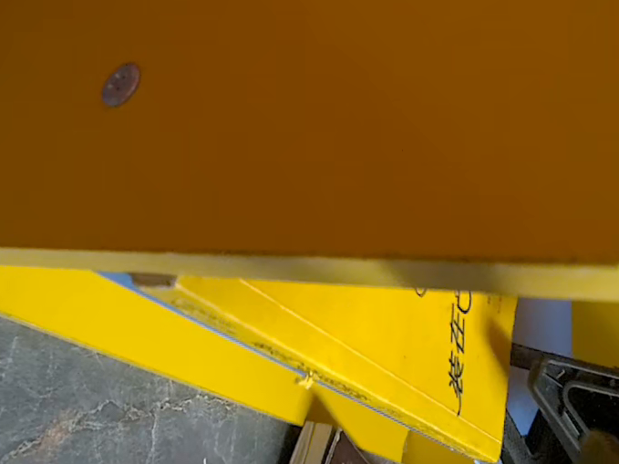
Between the point at (x=541, y=152) and the point at (x=23, y=433), the greater distance from the camera belongs to the point at (x=23, y=433).
Comparing the point at (x=212, y=25) and the point at (x=412, y=46), the smaller distance from the camera belongs to the point at (x=412, y=46).
Seen from the camera, the point at (x=380, y=121) lies at a depth of 3.7 inches.
When the point at (x=330, y=17) and the point at (x=30, y=44) are compared by camera distance, the farther is the point at (x=30, y=44).
In the real scene, the point at (x=380, y=121) and the point at (x=541, y=152) are separated by 0.9 inches, point to point.
The real-world distance between the point at (x=412, y=46) and the point at (x=30, y=44) is approximately 4.7 inches.
